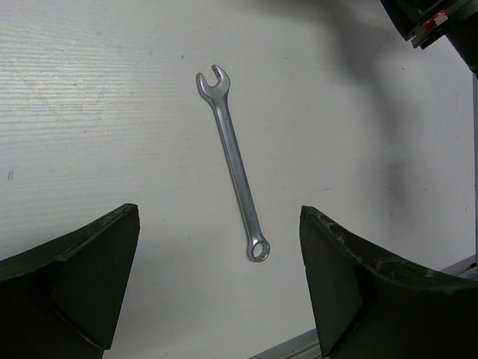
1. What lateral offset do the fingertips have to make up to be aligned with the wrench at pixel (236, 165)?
1.0 cm to the right
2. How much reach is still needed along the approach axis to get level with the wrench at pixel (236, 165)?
~12.3 cm
